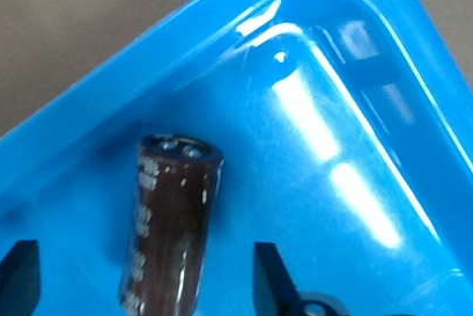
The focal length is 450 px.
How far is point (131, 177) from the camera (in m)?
0.167
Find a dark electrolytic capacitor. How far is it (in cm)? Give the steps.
Position in the image: (178, 166)
Endpoints: (134, 224), (206, 237)
Apparent span = √((206 - 134)² + (237 - 224)²) = 73 px
Real span ≈ 2.4 cm
Distance = focal length · real span / apparent span = 450 · 2.4 / 73 = 14.8 cm
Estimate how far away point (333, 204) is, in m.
0.171
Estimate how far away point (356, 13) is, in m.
0.132
